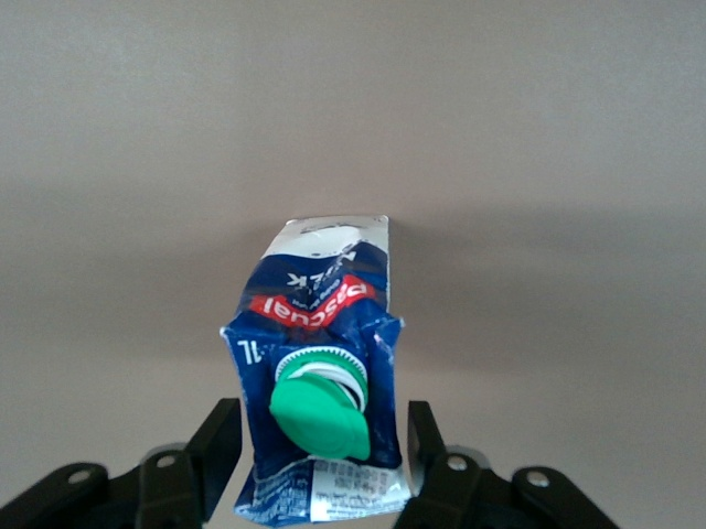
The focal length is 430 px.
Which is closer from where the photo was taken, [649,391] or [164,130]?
[164,130]

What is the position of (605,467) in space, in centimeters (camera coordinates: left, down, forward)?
(-22.3, 18.1, 37.8)

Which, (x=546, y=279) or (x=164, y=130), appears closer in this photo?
(x=164, y=130)

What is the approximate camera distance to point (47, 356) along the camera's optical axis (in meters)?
0.35

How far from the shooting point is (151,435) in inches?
14.71

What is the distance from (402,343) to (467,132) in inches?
6.57

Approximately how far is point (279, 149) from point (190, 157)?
64 millimetres

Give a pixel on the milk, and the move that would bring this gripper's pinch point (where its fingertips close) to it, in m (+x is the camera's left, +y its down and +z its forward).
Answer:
[320,320], offset (0.002, -0.040, -0.008)

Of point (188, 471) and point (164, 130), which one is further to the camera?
point (164, 130)

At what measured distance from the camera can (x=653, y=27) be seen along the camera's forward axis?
27.4 cm

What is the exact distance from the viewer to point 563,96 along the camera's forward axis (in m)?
0.29

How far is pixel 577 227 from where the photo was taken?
313 millimetres

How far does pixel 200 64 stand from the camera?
28.3cm

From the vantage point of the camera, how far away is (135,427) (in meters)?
0.37

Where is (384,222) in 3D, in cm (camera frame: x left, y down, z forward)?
(-2.0, -3.1, 30.0)

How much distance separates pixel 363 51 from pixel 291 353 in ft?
0.73

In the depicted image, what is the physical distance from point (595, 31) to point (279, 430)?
0.31m

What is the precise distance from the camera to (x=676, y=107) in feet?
0.94
